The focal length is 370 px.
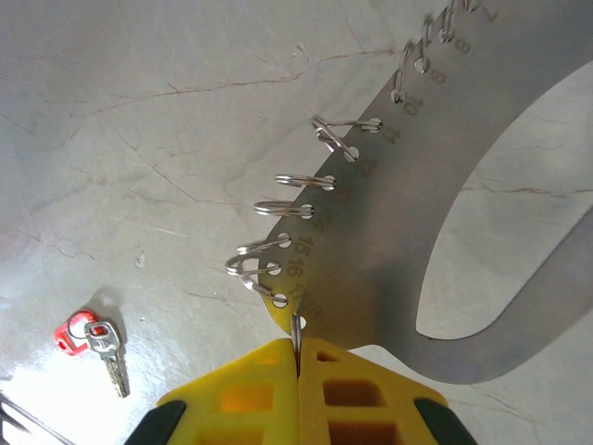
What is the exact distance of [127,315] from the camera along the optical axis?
8.37 inches

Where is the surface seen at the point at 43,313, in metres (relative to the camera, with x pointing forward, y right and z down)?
(0.249, -0.172, 0.062)

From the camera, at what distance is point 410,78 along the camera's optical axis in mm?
115

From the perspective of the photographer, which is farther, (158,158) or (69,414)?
(69,414)

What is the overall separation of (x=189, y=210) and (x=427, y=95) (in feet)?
0.39

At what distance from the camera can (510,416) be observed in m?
0.14

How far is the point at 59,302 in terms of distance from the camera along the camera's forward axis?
0.781ft

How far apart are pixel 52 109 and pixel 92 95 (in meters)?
0.03

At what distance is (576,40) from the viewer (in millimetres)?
104

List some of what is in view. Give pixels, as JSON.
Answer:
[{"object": "keyring", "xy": [317, 182]}]

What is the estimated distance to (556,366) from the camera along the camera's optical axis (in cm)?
12.6

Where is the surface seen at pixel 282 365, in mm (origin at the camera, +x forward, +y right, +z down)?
(76, -2, 30)

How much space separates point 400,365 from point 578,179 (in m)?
0.09

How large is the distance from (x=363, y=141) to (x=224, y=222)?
0.08 metres

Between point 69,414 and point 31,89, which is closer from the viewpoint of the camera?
point 31,89

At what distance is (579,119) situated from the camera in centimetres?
11.0

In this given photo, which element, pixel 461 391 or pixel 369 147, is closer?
pixel 369 147

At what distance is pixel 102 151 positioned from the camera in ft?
0.64
